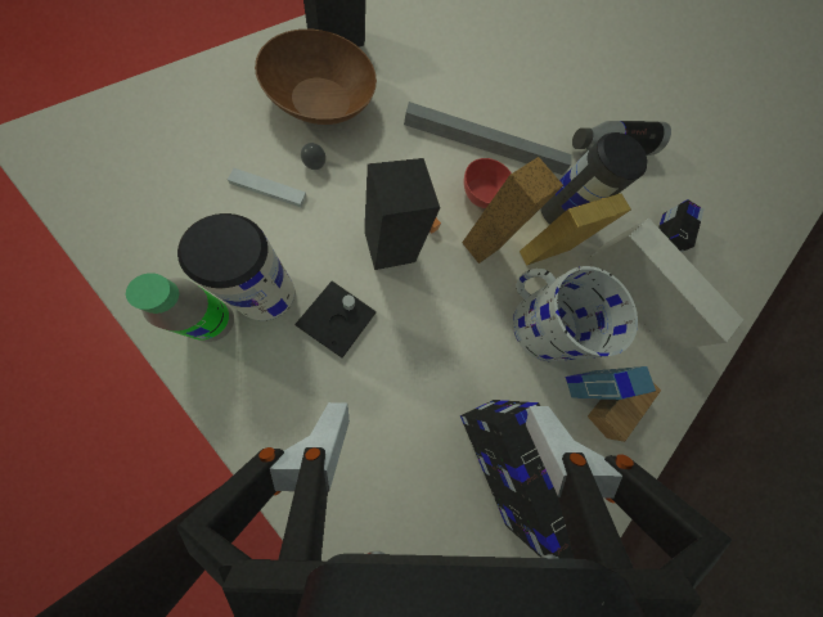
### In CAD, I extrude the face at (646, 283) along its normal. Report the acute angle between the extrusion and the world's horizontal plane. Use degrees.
0

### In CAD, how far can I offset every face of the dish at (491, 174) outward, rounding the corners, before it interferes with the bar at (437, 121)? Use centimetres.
4.6

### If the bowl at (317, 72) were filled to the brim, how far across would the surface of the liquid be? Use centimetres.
15.2

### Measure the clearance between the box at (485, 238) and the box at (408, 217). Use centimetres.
7.3

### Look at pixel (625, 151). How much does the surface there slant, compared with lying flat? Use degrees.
0

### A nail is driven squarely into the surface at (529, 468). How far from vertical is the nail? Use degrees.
0

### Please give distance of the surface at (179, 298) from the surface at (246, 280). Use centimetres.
6.6

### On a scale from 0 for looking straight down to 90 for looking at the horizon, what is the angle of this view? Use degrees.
18

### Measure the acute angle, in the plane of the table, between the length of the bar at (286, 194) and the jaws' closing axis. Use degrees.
14

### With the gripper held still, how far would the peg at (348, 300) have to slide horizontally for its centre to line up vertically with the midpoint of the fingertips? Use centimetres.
11.9

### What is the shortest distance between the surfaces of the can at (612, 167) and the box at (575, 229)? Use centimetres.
1.0

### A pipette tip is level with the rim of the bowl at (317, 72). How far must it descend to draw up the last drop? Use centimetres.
3.9

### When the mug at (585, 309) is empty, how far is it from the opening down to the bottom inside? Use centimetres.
8.7

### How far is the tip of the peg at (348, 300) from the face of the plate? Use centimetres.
1.7

